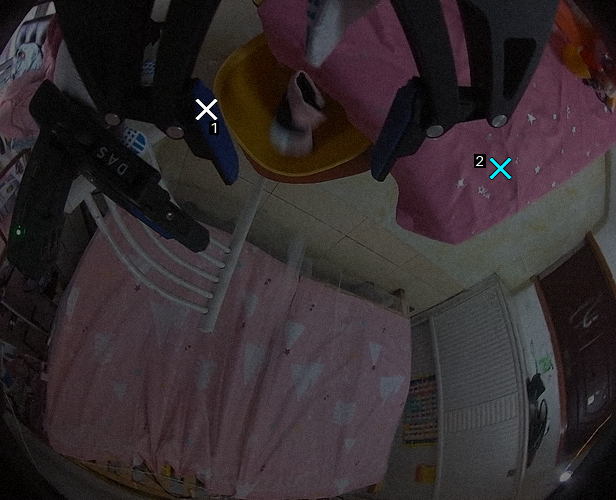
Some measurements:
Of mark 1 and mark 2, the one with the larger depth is mark 2.
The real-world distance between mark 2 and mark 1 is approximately 292 millimeters.
